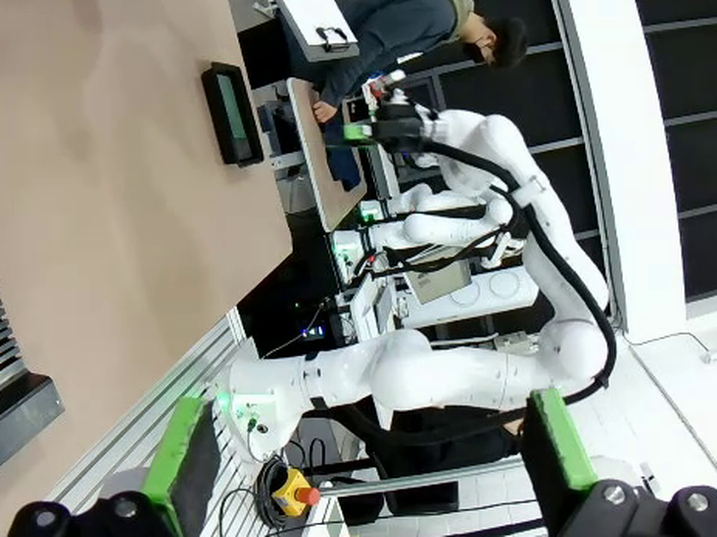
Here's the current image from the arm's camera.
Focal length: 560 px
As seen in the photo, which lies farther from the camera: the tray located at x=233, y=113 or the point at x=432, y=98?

point at x=432, y=98

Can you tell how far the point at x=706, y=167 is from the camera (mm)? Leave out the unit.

4327

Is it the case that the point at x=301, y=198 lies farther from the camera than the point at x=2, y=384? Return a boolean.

true

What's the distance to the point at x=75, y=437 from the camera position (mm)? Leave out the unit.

450

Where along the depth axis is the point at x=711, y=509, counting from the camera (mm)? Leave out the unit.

94

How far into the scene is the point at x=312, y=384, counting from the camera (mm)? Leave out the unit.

1060

